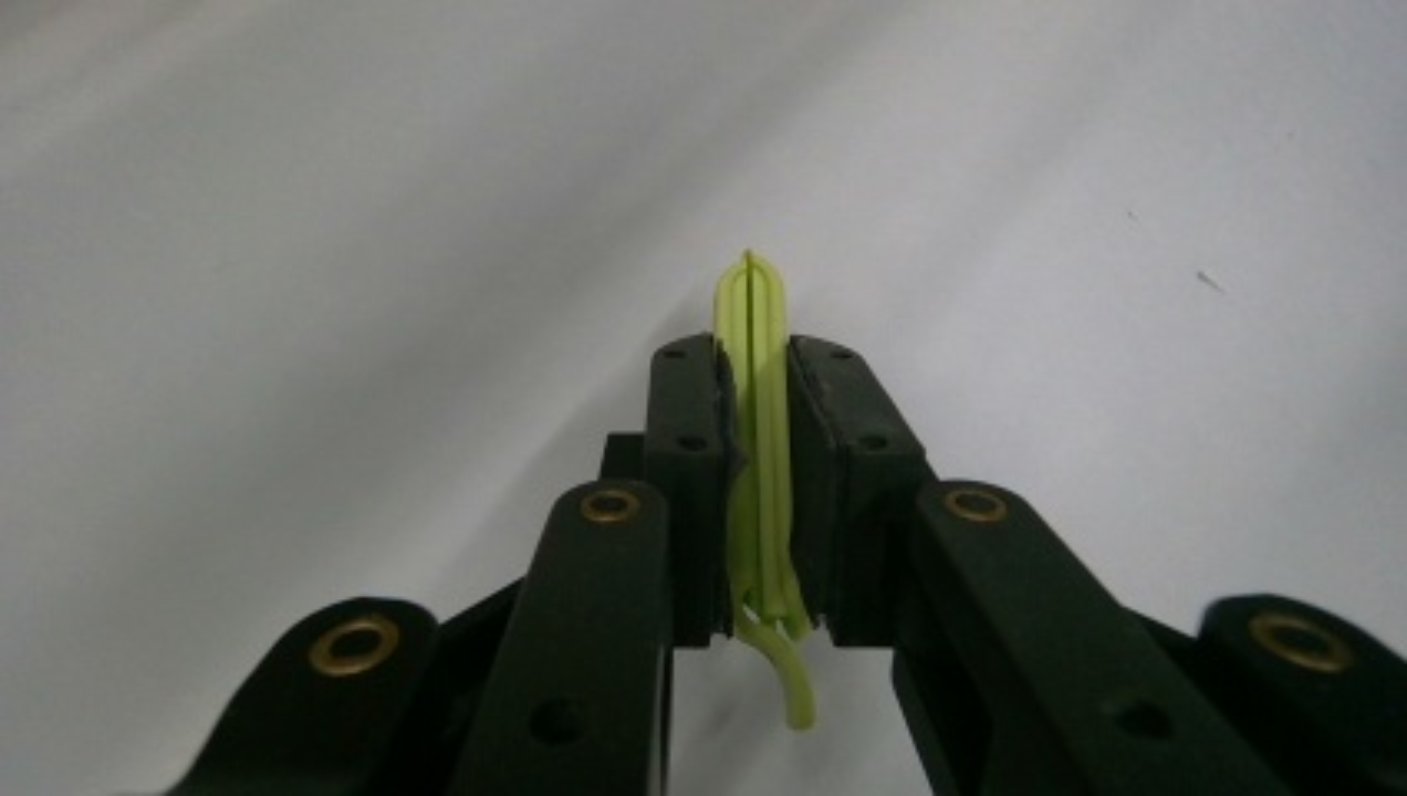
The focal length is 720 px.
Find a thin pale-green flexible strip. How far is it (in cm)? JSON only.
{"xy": [768, 618], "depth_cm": 8.5}
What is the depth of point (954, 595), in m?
0.06
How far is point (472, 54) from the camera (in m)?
0.14
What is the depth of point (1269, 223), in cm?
14.4
